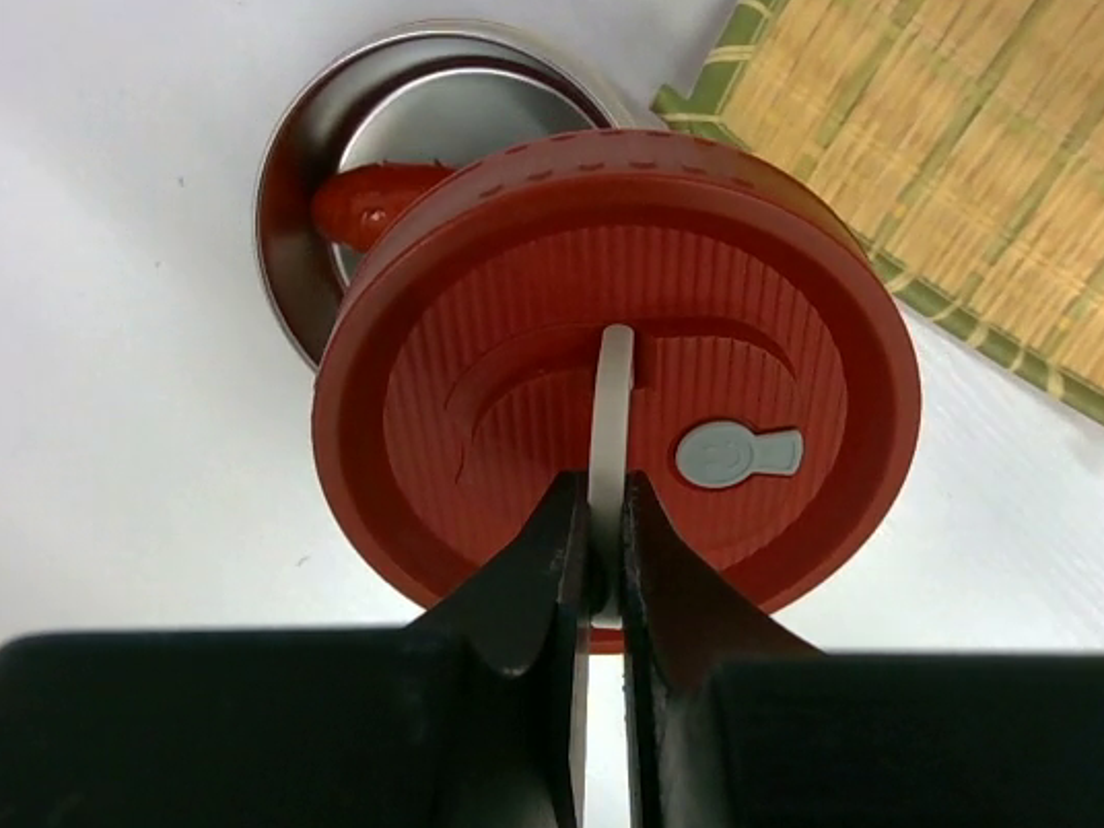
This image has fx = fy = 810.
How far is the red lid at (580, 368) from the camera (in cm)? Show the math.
Actual size: about 10.5 cm
Edge pixels: (322, 365), (915, 373)
Size in the image = sqrt((915 - 322)^2 + (373 - 365)^2) = 593 px
Distance = focal length * actual size / size in the image = 810 * 10.5 / 593 = 14.3 cm
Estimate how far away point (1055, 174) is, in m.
0.253
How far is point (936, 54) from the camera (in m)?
0.244
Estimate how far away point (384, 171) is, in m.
0.238
